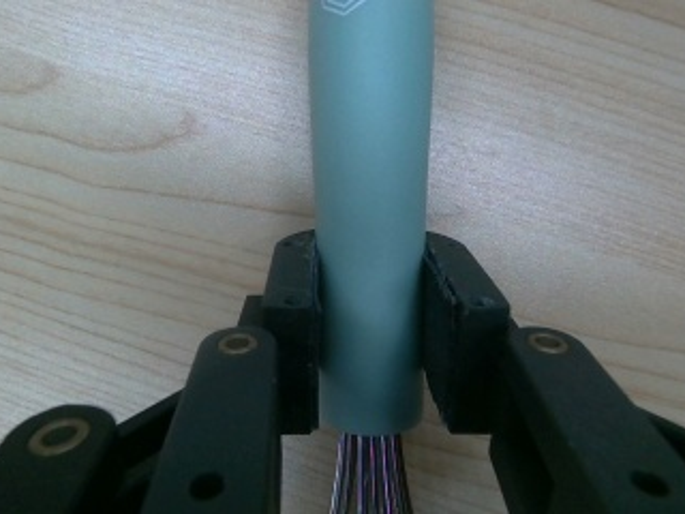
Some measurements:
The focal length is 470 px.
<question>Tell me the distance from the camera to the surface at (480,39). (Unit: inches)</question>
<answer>About 4.2 inches.</answer>
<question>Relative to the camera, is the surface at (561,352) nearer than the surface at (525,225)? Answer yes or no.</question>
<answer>Yes.</answer>
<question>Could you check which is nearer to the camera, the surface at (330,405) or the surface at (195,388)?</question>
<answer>The surface at (195,388).</answer>
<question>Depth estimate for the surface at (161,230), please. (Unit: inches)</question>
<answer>About 4.3 inches.</answer>
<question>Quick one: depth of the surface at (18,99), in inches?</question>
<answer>About 4.2 inches.</answer>
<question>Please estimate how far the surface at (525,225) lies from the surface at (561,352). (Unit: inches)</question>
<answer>About 1.9 inches.</answer>
